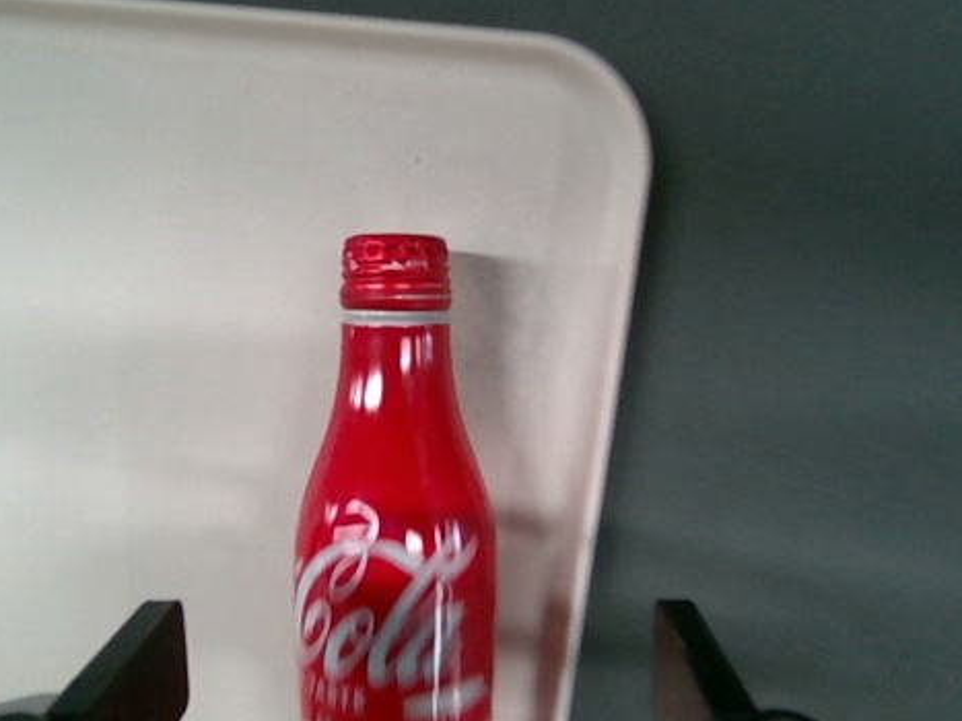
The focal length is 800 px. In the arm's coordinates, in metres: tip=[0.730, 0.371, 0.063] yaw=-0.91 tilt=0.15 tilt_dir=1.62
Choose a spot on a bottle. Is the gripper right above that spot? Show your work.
Bottle: pixel (398, 546)
Where the gripper would land: (436, 564)
Error right in the image ≈ -0.008 m
Error up in the image ≈ 0.004 m
Image right, in the arm's axes = (cos(yaw), sin(yaw)) = (cos(-0.91), sin(-0.91)) = (0.614, -0.790)
Image up, in the arm's axes = (-sin(yaw), cos(yaw)) = (0.790, 0.614)
Move = error right * image right + error up * image up = -0.008 * (0.614, -0.790) + 0.004 * (0.790, 0.614) = (-0.002, 0.009) m
Goal = tip + move = (0.730, 0.371) + (-0.002, 0.009) = (0.728, 0.380) m
Length of the move = sqrt((-0.002)^2 + 0.009^2) = 0.009 m
Lined up (within 0.02 m)? 0.009 < 0.02, so yes
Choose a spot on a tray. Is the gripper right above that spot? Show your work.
Tray: pixel (60, 260)
Where the gripper would land: (436, 564)
Error right in the image ≈ -0.129 m
Error up in the image ≈ 0.077 m
Image right, in the arm's axes = (cos(yaw), sin(yaw)) = (cos(-0.91), sin(-0.91)) = (0.614, -0.790)
Image up, in the arm's axes = (-sin(yaw), cos(yaw)) = (0.790, 0.614)
Move = error right * image right + error up * image up = -0.129 * (0.614, -0.790) + 0.077 * (0.790, 0.614) = (-0.018, 0.149) m
Goal = tip + move = (0.730, 0.371) + (-0.018, 0.149) = (0.712, 0.520) m
Length of the move = sqrt((-0.018)^2 + 0.149^2) = 0.150 m
Lined up (within 0.02 m)? 0.150 >= 0.02, so no
